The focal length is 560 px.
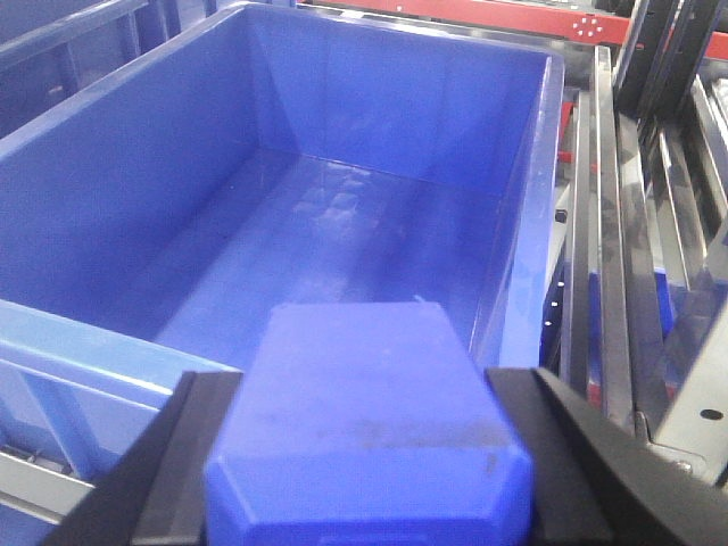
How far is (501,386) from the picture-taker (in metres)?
0.107

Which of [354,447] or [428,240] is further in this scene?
[428,240]

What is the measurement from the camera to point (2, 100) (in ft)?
1.612

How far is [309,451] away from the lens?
2.71 inches

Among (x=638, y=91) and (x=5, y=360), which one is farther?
(x=638, y=91)

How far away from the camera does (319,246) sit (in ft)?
1.859

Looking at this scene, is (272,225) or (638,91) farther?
(638,91)

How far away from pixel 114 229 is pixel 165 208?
71mm

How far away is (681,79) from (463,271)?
0.523m

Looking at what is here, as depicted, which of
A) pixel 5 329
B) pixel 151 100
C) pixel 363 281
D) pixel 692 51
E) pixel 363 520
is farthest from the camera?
pixel 692 51

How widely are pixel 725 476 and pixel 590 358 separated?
128 millimetres

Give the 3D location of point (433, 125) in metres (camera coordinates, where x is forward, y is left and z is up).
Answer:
(0.616, -0.077, 0.140)

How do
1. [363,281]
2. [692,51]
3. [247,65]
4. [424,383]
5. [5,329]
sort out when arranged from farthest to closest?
1. [692,51]
2. [247,65]
3. [363,281]
4. [5,329]
5. [424,383]

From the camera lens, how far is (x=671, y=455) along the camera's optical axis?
364 mm

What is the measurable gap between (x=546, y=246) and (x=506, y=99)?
0.304 m

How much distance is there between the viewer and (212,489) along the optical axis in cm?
6.6

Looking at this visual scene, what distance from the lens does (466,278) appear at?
0.540m

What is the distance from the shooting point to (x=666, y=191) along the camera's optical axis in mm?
705

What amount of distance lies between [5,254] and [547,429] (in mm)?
382

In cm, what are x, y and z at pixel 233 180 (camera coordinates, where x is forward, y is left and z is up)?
(64.0, 14.8, 8.3)

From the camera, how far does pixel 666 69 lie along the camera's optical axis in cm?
81.3

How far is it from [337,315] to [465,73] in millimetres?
513

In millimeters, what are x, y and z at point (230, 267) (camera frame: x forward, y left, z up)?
(534, 127, -14)
